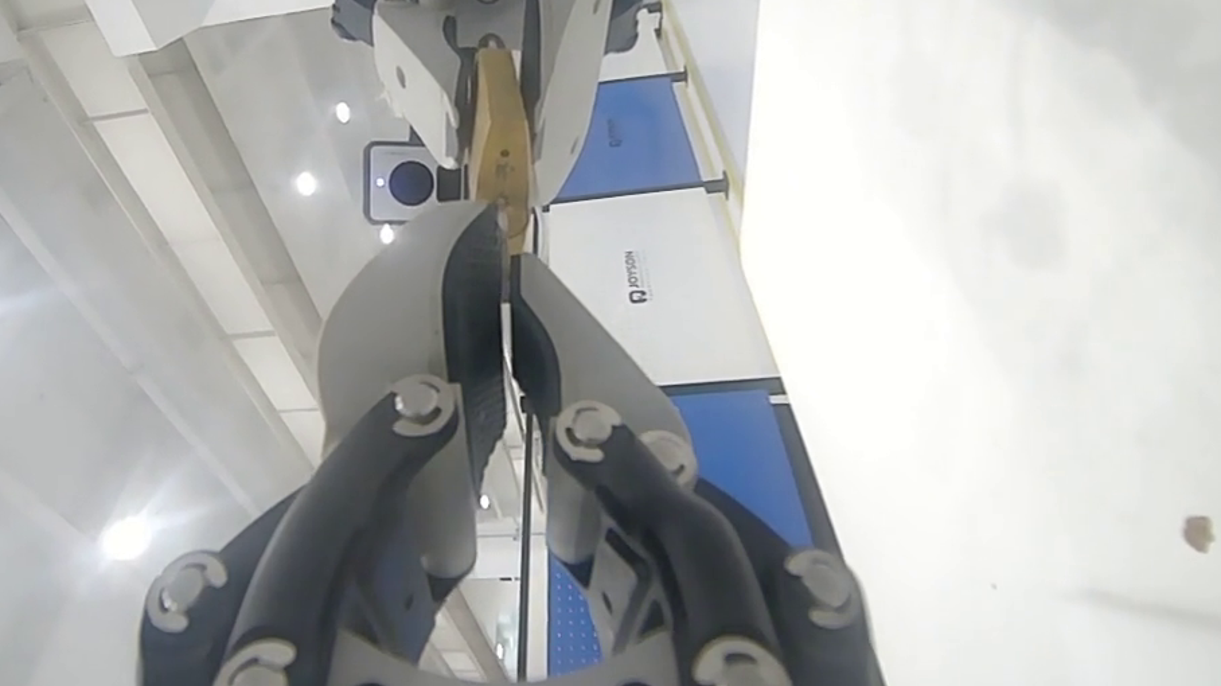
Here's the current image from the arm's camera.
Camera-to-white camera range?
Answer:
0.261 meters
